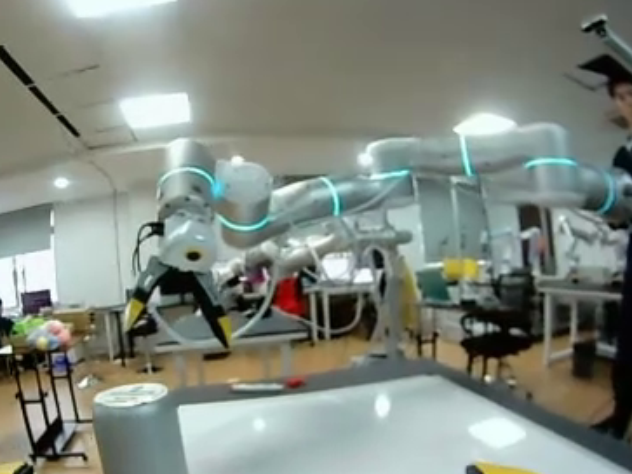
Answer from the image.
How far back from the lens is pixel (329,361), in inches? About 137.2 inches.
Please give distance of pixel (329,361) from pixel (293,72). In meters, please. Somewhere around 2.697 meters.
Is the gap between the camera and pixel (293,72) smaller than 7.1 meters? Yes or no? yes
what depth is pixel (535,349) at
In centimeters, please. I'd estimate 350.9 centimeters.
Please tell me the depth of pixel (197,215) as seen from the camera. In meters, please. Its depth is about 0.547 meters.
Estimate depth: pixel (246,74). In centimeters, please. Estimated at 283.7 centimeters.
